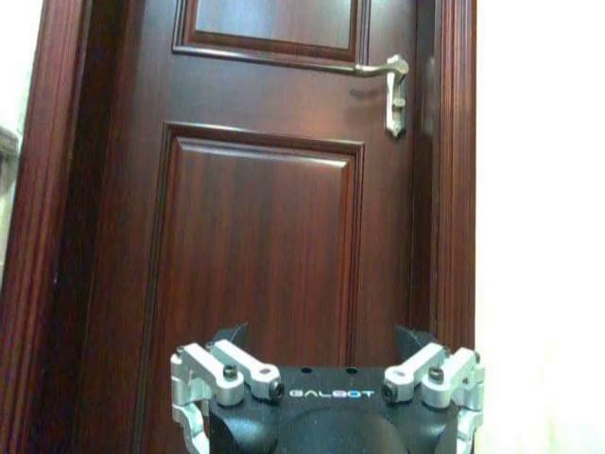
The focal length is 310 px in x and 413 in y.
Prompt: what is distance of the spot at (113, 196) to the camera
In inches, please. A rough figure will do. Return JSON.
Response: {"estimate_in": 26}

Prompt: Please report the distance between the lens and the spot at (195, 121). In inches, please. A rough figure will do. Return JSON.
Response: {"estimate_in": 27}

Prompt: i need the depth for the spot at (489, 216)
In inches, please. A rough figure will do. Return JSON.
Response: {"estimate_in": 23}

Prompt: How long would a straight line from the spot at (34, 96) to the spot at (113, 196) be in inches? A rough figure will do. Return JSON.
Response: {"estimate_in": 7}

